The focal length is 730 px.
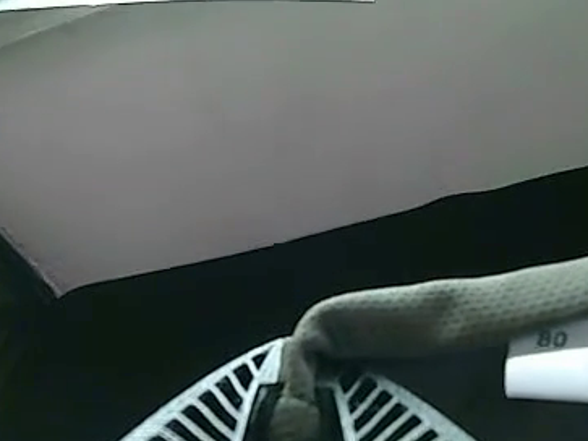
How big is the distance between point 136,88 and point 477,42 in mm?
267

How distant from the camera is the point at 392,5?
51.2 centimetres

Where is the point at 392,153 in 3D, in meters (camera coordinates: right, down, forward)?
(0.081, -0.055, 0.599)

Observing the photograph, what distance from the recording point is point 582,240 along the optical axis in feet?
1.628

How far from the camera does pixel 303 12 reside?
528 millimetres

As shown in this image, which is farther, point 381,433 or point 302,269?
point 302,269

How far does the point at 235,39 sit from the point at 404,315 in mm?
458

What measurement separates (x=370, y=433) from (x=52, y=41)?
54.2cm

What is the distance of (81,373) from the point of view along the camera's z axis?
624 millimetres

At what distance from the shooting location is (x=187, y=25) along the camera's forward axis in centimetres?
55.2

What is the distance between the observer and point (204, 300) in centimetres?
62.6

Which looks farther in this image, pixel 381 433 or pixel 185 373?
pixel 185 373

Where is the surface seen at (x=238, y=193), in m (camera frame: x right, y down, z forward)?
(-0.048, -0.024, 0.658)

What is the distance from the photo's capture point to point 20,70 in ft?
1.985

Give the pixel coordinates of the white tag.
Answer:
[559, 359]

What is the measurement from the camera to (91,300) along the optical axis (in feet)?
2.288

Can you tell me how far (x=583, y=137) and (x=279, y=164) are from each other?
0.813ft
